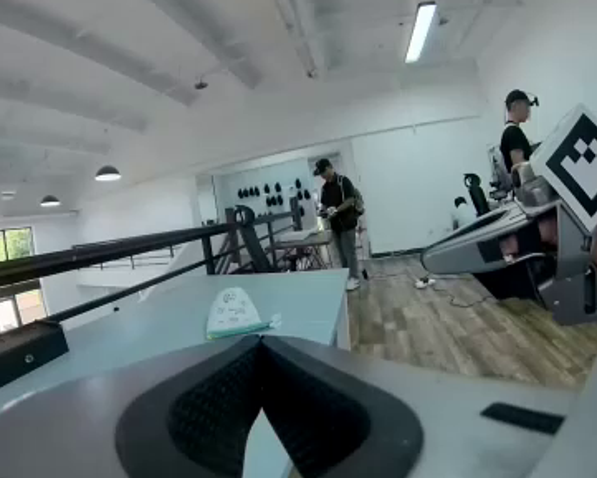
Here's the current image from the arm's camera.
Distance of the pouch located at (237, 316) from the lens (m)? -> Roughly 0.67 m from the viewpoint.
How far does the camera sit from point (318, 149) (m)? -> Somewhere near 4.99 m.
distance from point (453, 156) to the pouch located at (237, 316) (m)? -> ~4.97 m
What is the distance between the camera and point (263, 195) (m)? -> About 5.91 m.
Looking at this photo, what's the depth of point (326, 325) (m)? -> Approximately 0.64 m.
